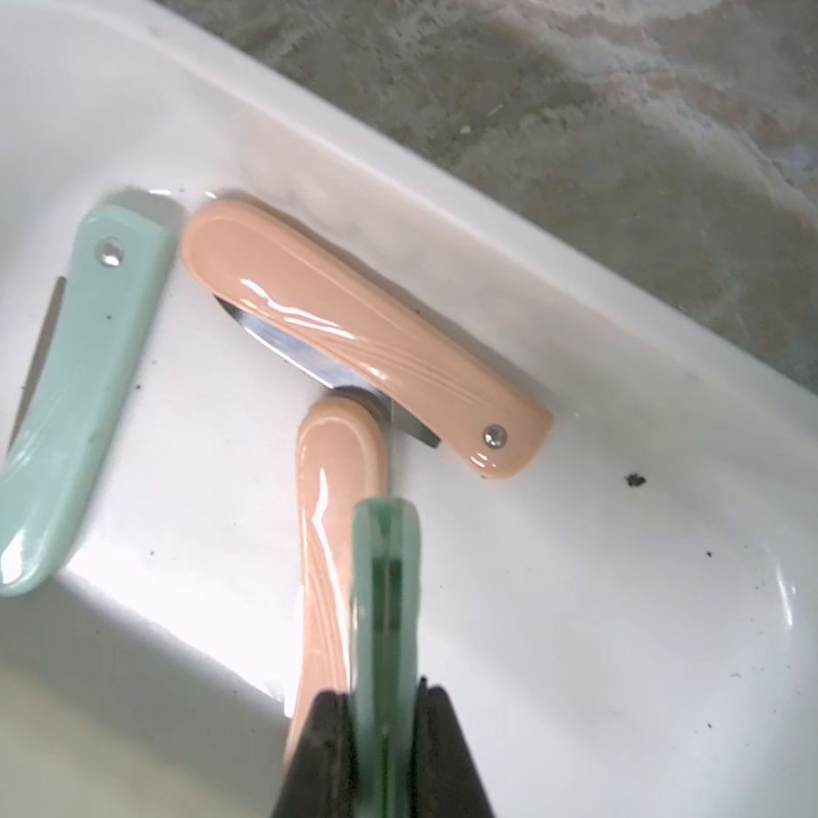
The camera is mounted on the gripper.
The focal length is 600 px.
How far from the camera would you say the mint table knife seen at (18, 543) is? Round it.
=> 0.15 metres
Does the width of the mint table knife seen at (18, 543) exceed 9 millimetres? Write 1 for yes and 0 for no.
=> 1
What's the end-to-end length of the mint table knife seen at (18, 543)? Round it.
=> 0.09 metres
